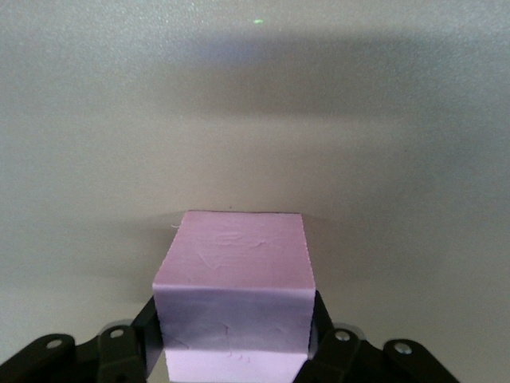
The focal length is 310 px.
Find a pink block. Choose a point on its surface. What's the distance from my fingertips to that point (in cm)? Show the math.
Where the fingertips would meet: at (238, 311), depth ~ 16.4 cm
Pink block: at (234, 285), depth ~ 12.0 cm
Forward = object depth - fingertip depth = 12.0 - 16.4 = -4.4 cm
Right of the fingertips ~ 0.1 cm
Down from the fingertips ~ -2.7 cm
Total distance = sqrt(forward**2 + right**2 + down**2) = sqrt((-4.4)**2 + 0.1**2 + (-2.7)**2) = 5.2 cm
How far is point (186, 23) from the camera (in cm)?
13.2
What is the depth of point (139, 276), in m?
0.19
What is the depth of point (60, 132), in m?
0.15
